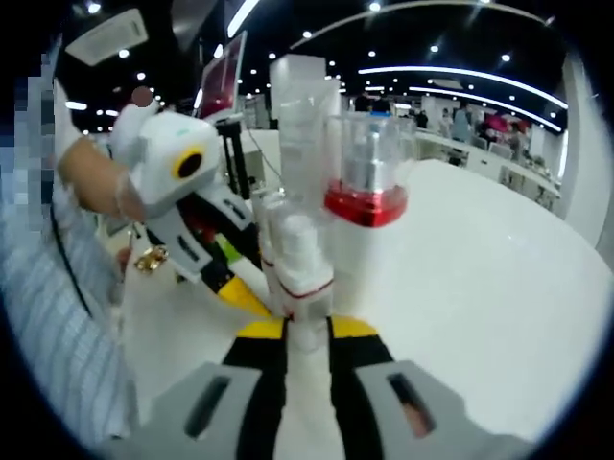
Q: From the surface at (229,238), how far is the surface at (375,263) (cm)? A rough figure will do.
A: 13 cm
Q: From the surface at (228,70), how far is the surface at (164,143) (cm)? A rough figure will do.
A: 48 cm
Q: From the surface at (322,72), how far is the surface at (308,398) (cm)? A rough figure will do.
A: 473 cm
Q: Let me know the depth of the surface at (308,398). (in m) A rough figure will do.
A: 0.11 m
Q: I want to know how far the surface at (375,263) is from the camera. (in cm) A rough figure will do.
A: 10 cm
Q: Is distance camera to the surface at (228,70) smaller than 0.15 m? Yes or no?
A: No
